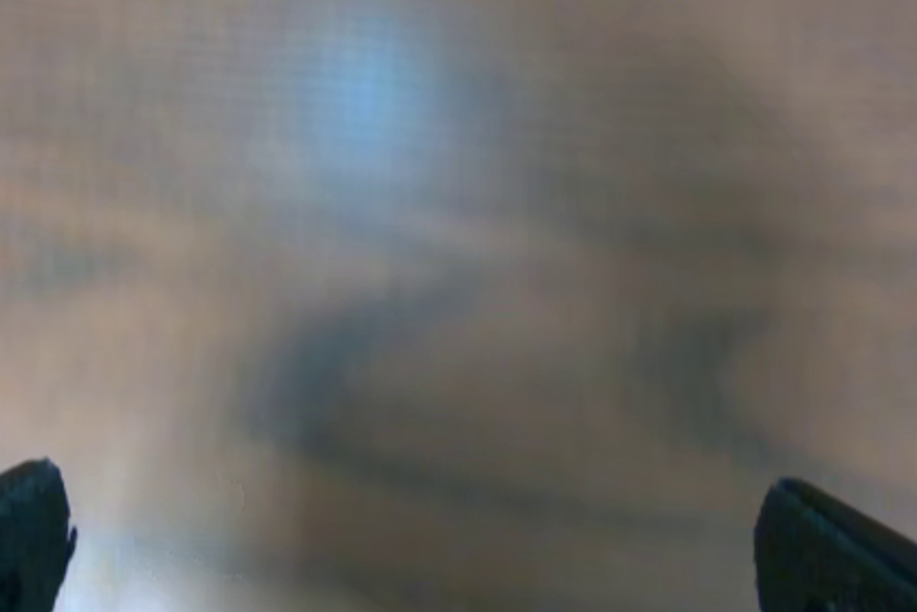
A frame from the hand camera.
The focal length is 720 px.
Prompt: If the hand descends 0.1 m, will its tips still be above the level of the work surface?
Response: No.

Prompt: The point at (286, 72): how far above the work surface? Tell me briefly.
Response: Relative to the work surface, the height of the point at (286, 72) is 0.000 m.

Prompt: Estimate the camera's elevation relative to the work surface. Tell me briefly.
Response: The lens's height over the work surface is 0.166 m.

